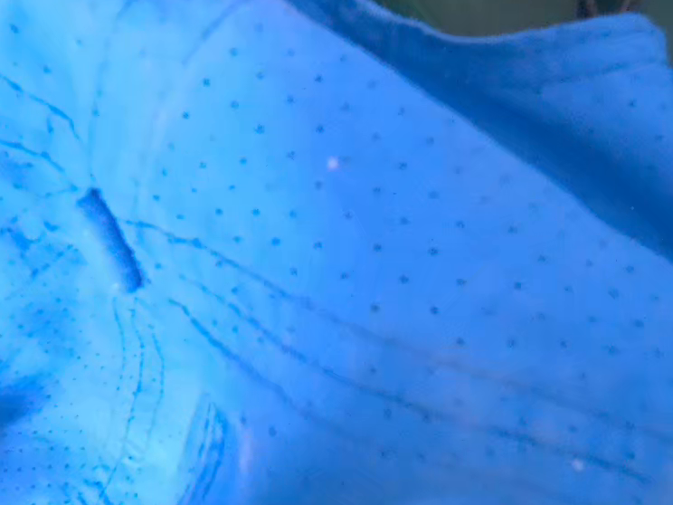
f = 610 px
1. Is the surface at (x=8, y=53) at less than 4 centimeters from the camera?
No.
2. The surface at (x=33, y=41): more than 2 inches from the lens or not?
Yes.
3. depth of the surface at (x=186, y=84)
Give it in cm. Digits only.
8.1
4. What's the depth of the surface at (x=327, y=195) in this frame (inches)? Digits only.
3.3
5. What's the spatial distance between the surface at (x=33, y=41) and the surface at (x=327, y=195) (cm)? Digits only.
4.9
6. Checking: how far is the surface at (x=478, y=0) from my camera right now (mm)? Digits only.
147
